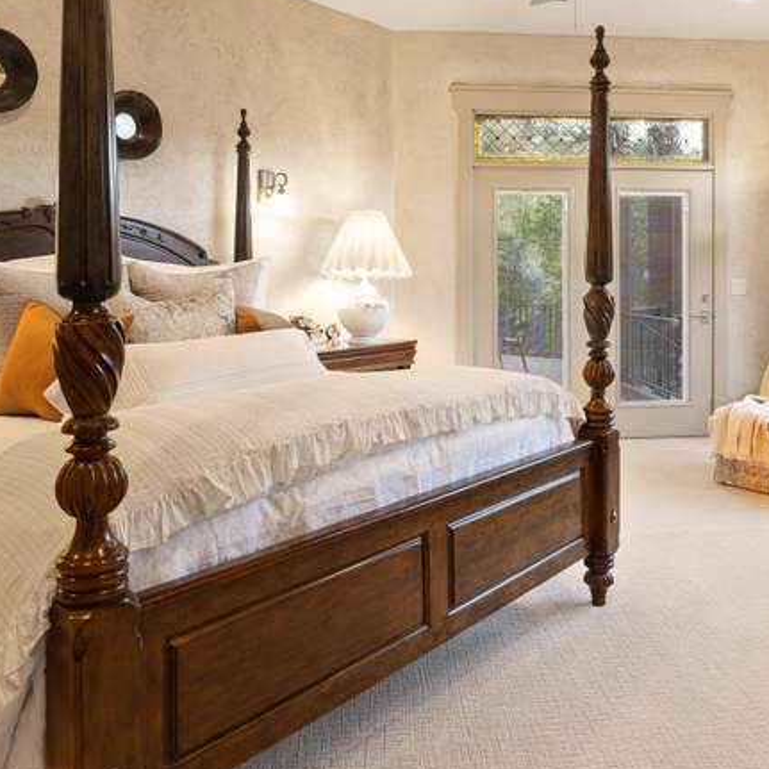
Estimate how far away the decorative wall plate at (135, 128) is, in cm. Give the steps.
Opposite edges: (135, 90), (135, 160)
Actual size: about 34.9 cm
Size in the image = 160 - 90 = 70 px
Focal length: about 830 px
Distance = focal length * actual size / size in the image = 830 * 34.9 / 70 = 413.8 cm
